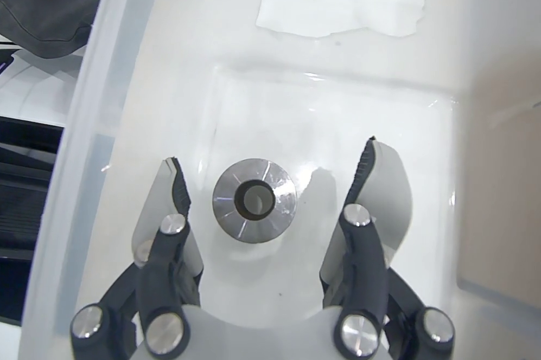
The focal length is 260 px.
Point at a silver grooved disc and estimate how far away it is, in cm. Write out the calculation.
Location: (274, 181)
Edge pixels: (224, 231), (284, 171)
Span in pixels = sqrt((284 - 224)^2 + (231 - 171)^2) = 85 px
Real span ≈ 3.7 cm
Distance from the camera = focal length * real span / span in pixels = 260 * 3.7 / 85 = 11.3 cm
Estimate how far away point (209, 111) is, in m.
0.175
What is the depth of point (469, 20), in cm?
11.4
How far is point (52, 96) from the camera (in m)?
0.417
